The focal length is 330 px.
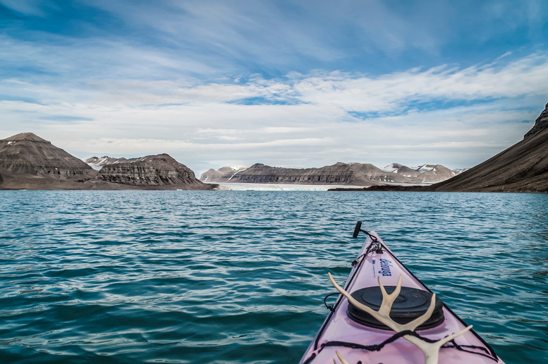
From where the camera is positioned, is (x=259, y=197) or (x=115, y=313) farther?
(x=259, y=197)

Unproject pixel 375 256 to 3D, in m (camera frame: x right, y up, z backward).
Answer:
(2.11, -1.54, -6.95)

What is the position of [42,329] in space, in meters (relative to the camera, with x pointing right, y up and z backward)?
(-3.94, -2.52, -5.70)

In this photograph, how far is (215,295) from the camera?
7.45m

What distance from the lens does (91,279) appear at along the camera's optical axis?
8734mm

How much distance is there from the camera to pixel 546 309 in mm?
6633

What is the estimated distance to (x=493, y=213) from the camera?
94.9ft

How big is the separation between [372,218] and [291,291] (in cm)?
1939

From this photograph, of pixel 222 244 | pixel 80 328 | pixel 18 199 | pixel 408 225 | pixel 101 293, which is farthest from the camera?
pixel 18 199

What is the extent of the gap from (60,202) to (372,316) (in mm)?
56796

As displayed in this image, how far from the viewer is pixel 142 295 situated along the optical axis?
753cm

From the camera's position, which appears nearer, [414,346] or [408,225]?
[414,346]

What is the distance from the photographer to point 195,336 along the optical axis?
215 inches

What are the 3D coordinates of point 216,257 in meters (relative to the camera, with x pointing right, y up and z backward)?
(-1.97, -2.58, -11.39)

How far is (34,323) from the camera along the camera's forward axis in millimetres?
5977

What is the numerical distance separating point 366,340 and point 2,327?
243 inches

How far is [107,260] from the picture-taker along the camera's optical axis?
35.8 feet

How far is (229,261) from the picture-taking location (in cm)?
1088

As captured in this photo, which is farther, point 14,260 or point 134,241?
point 134,241

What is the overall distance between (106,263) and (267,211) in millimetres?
23752

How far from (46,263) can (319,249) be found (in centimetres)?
926

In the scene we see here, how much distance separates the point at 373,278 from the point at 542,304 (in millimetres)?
4200

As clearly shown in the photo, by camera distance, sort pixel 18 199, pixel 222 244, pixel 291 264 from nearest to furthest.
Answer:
1. pixel 291 264
2. pixel 222 244
3. pixel 18 199
